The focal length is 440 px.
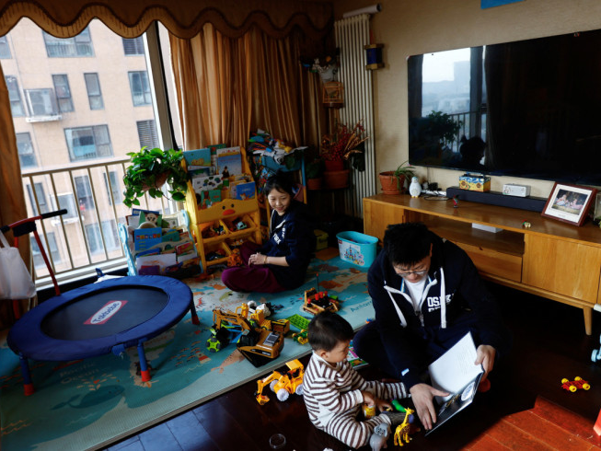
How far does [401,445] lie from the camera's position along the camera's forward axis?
5.84ft

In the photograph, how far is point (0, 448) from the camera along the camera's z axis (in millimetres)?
1949

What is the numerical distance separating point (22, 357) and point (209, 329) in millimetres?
1025

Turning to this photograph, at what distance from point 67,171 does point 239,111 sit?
5.09ft

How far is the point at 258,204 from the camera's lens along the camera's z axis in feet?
13.0

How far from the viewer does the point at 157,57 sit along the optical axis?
371cm

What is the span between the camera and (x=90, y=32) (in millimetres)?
3897

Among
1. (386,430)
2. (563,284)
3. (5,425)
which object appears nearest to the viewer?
(386,430)

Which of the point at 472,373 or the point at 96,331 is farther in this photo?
the point at 96,331

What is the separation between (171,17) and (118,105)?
1.08 m

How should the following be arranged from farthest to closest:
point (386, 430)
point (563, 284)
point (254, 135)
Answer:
point (254, 135) → point (563, 284) → point (386, 430)

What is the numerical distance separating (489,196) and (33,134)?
3.75 meters

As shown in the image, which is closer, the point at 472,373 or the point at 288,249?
the point at 472,373

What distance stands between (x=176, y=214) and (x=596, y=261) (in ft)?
10.4

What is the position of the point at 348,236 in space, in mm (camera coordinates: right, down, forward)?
(426, 94, 3921)

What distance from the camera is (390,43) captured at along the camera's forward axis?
12.7ft

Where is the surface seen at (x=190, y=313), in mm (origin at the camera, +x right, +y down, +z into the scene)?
(-778, 619, 3099)

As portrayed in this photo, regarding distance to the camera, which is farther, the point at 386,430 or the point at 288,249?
the point at 288,249

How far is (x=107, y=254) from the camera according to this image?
4034 millimetres

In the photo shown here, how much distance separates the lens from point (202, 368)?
2.42m

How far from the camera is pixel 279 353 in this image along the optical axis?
249 centimetres

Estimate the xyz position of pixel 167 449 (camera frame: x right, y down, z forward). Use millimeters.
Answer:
(-565, 956, 1877)

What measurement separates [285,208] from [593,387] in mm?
2076
